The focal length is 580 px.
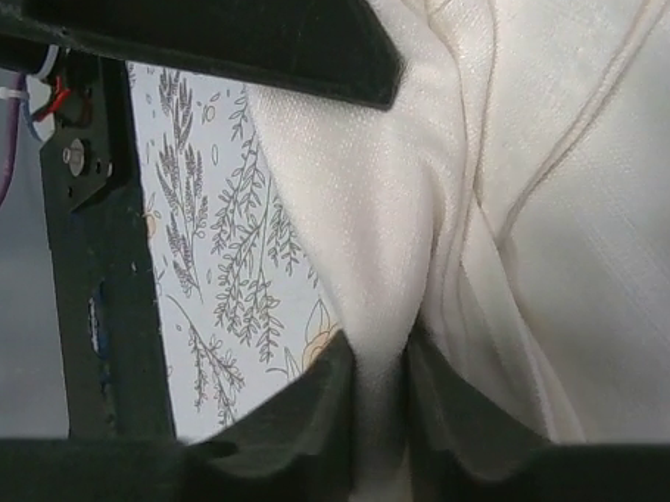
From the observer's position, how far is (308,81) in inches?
4.98

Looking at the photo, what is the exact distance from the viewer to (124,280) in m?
0.293

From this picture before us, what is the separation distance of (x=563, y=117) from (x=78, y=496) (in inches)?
4.48

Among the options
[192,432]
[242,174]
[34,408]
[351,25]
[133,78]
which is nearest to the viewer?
[351,25]

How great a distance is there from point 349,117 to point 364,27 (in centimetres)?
2.0

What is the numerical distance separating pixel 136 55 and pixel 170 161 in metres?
0.144

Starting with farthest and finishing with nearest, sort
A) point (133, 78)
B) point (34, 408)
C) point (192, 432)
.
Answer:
point (34, 408) > point (133, 78) > point (192, 432)

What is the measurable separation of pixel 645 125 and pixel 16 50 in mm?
301

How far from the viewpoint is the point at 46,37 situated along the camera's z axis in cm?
10.6

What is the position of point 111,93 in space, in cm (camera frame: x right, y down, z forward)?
(-10.7, -7.6, 29.0)

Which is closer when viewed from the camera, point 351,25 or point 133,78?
point 351,25

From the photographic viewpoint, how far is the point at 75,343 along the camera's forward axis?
0.341 meters

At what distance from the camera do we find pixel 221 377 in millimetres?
227

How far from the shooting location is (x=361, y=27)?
0.128m

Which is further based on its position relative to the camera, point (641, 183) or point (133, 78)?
point (133, 78)

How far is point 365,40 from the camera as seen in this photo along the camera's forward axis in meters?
0.129

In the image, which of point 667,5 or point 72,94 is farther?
point 72,94

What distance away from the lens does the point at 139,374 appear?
0.282 meters

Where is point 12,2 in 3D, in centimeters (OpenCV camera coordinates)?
(-5.1, -4.0, 9.8)

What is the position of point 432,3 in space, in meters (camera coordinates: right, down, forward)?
(0.023, -0.058, 0.135)

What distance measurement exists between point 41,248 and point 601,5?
1.183 feet

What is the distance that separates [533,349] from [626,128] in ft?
0.165

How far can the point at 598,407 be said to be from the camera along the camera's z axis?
11.6 cm
